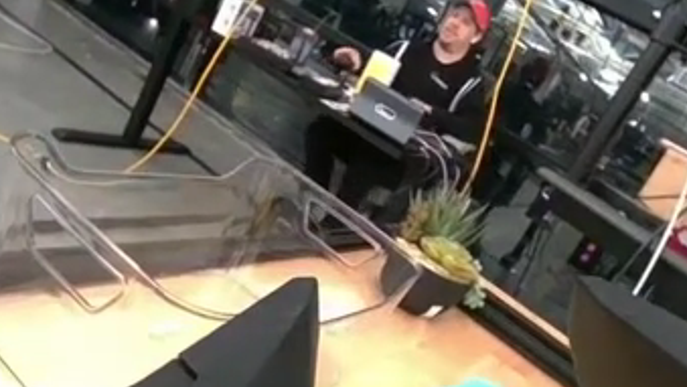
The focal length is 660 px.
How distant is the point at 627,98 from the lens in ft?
4.346

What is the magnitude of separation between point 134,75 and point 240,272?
151.03 inches

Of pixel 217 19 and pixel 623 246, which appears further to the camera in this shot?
pixel 217 19

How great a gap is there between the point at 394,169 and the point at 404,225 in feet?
4.905

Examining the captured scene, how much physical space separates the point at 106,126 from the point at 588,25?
237.8 centimetres

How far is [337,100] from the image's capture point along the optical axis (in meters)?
2.242

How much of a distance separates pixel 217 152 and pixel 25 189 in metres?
3.303

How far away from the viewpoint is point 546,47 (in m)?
3.019

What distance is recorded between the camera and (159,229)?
1.640 ft

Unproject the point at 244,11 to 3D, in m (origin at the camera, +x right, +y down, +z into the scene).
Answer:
(-0.366, -0.678, 2.479)

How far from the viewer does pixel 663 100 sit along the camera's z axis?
8.757ft

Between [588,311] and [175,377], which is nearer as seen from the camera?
[175,377]

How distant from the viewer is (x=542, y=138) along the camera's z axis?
2.997 m

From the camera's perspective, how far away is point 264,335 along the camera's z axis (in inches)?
3.34

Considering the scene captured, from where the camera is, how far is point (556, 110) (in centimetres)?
298.1

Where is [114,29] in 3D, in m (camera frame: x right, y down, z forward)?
(-1.499, -1.077, 4.410)

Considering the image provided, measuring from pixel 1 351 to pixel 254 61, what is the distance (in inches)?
83.21

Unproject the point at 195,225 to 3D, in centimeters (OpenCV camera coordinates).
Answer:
(-11.7, 2.6, 53.0)

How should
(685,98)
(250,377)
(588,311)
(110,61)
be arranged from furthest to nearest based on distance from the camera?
1. (110,61)
2. (685,98)
3. (588,311)
4. (250,377)

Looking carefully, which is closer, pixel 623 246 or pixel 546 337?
pixel 546 337

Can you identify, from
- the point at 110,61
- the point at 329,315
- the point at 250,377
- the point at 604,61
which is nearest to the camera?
the point at 250,377

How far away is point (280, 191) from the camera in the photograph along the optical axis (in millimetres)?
584

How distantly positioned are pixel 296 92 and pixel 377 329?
5.699ft
